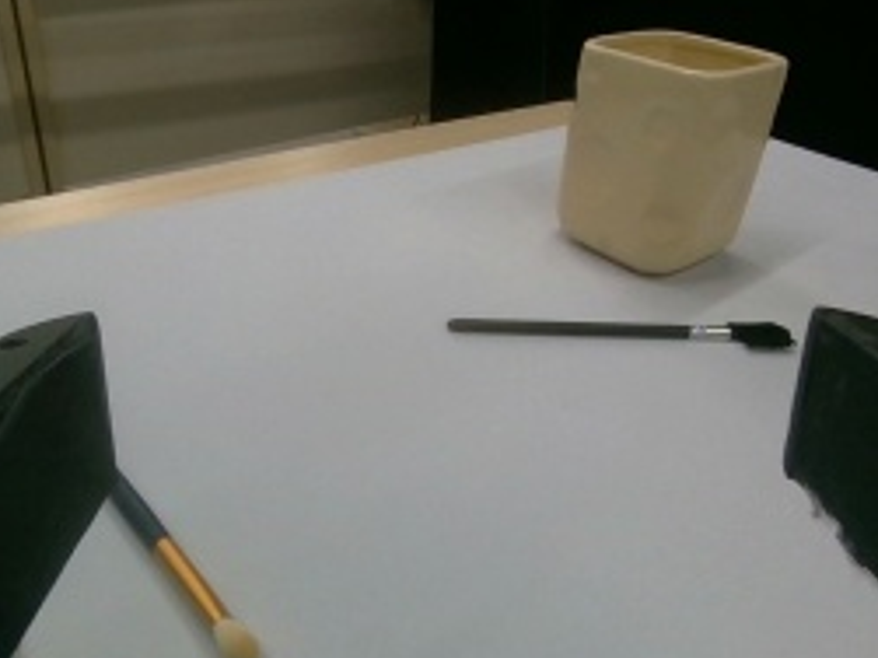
<question>Find the distance between the thin black brush at 620,334 and the cream square cup at 673,152. Reply in plain English.</question>
<answer>My estimate is 92 mm.</answer>
<question>Measure the width of the cream square cup at 673,152 from the image. Reply in plain English.</question>
<answer>Close to 98 mm.</answer>
